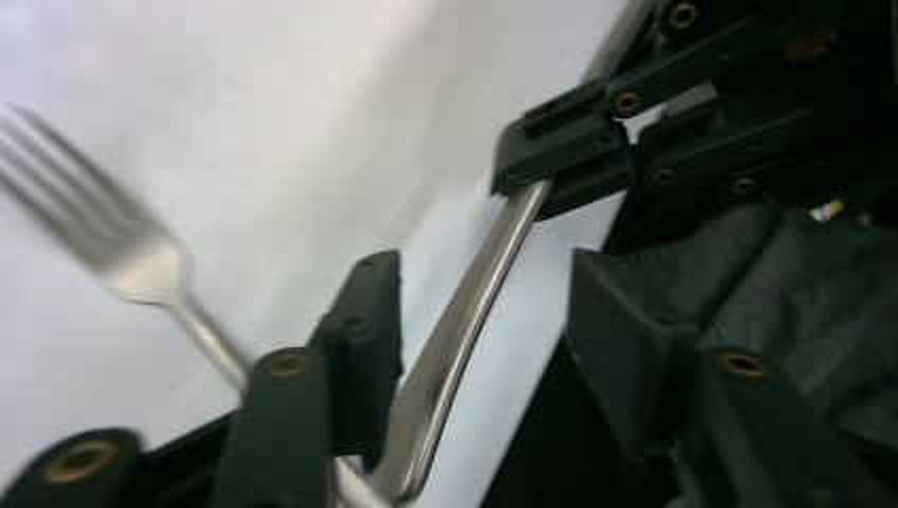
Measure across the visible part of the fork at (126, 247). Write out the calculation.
Real span ~ 2.3 cm
Edge pixels: (100, 277), (152, 219)
Apparent span = sqrt((152 - 100)**2 + (277 - 219)**2) = 78 px
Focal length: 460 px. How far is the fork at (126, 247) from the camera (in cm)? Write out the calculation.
Distance = focal length * real span / apparent span = 460 * 2.3 / 78 = 13.6 cm
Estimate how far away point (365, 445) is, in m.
0.07
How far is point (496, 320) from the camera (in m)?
0.18
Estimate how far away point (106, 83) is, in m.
0.15
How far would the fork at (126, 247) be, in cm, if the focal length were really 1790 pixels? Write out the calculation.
Distance = focal length * real span / apparent span = 1790 * 2.3 / 78 = 52.8 cm
